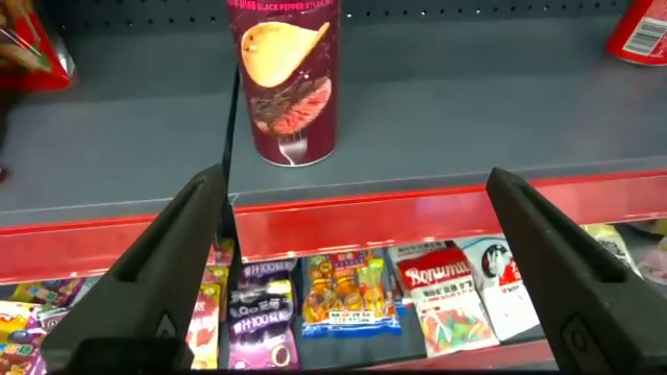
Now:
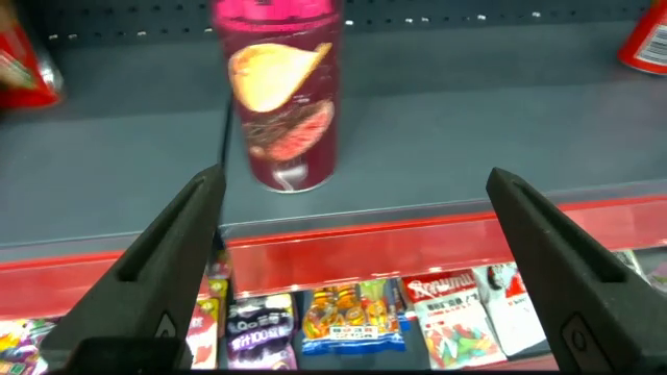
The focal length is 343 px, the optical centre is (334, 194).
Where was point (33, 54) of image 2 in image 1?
[48, 40]
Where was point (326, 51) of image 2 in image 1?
[326, 29]
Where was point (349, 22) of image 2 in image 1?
[349, 15]
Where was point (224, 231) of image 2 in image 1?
[231, 200]
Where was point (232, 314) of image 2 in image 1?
[234, 299]
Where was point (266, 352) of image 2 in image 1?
[266, 335]
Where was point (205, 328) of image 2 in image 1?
[208, 312]
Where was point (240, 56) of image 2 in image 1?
[248, 34]
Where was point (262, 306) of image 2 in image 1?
[262, 292]
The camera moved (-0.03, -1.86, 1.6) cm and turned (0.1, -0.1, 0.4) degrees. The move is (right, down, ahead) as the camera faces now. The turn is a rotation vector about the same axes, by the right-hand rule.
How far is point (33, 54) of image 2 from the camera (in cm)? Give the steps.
In image 1: (48, 40)
Lens distortion: small
Corrected for the turn = (48, 40) rotated by (-0.1, 0.1, -0.4) degrees = (48, 43)
Shift in x = 48 - 33 = 15 px
Pixels from centre = 48 - 334 = -286 px
Depth = (focal length × move right - pixels from centre × move ahead) / shift = (343 × (-0.03) - (-286) × 1.6) / 15 = (-10.29 - (-457.6)) / 15 = 447.31 / 15 = 29.8 cm
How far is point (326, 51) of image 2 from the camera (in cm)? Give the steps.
In image 1: (326, 29)
Lens distortion: small
Corrected for the turn = (326, 29) rotated by (-0.1, 0.1, -0.4) degrees = (325, 30)
Shift in y = 30 - 51 = -21 px
Pixels from centre = 30 - 194 = -164 px
Depth = (focal length × move down - pixels from centre × move ahead) / shift = (343 × (-1.86) - (-164) × 1.6) / (-21) = (-637.98 - (-262.4)) / (-21) = -375.58 / (-21) = 17.9 cm
